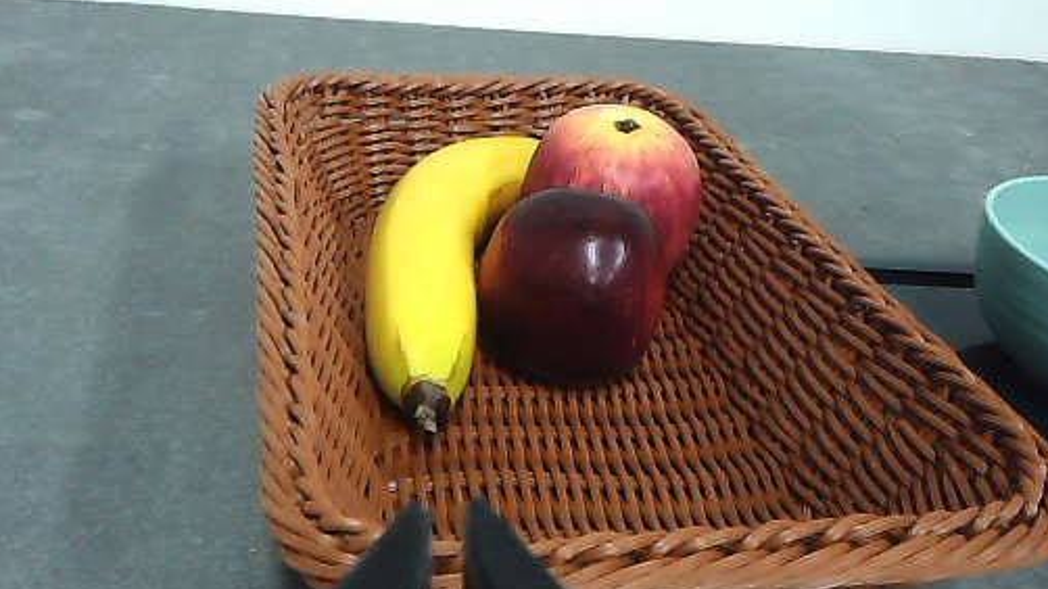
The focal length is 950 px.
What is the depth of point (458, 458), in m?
0.294
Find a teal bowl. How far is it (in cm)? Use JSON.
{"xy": [1042, 312], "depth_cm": 33.6}
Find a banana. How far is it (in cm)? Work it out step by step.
Position in the image: (447, 201)
Opposite edges: (370, 252), (472, 282)
Size in the image = sqrt((472 - 370)**2 + (282 - 252)**2) = 106 px
Actual size ~ 3.7 cm
Depth = focal length * actual size / size in the image = 950 * 3.7 / 106 = 33.2 cm
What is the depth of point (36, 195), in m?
0.431
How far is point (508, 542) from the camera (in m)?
0.108
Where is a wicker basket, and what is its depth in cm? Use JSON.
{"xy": [800, 458], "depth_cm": 29.7}
